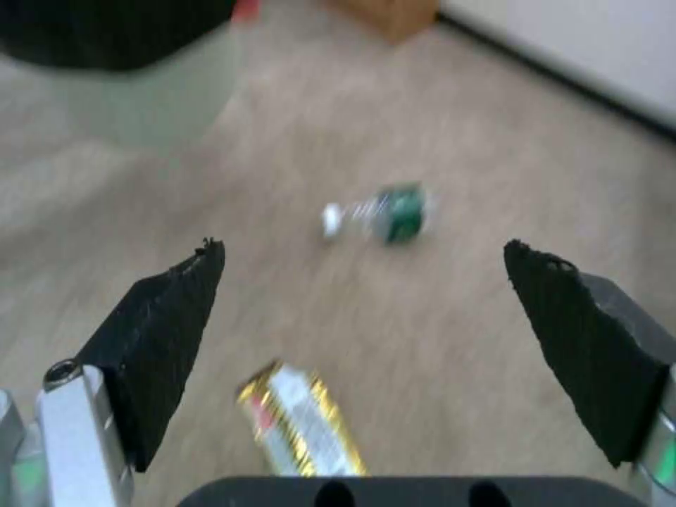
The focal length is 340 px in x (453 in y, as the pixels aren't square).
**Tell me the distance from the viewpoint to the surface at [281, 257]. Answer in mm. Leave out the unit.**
475

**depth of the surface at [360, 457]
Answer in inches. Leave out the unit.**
13.7

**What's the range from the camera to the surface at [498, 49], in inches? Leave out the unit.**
43.1

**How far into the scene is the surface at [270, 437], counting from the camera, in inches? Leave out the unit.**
13.5

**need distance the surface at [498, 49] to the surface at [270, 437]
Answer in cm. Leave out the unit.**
113.8

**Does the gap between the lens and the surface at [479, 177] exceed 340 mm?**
yes

